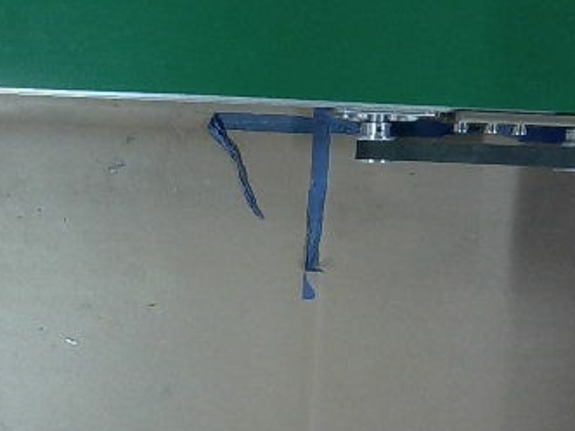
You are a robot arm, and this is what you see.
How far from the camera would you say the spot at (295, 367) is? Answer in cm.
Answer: That's 47.9 cm.
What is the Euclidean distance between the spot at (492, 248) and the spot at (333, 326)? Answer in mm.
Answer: About 103 mm, straight-line.
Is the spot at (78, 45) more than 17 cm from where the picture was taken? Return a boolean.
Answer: true
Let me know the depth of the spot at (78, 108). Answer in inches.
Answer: Around 18.1 in.
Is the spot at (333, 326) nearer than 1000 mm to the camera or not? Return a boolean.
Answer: true
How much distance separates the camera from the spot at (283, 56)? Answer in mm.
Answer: Looks like 395 mm.
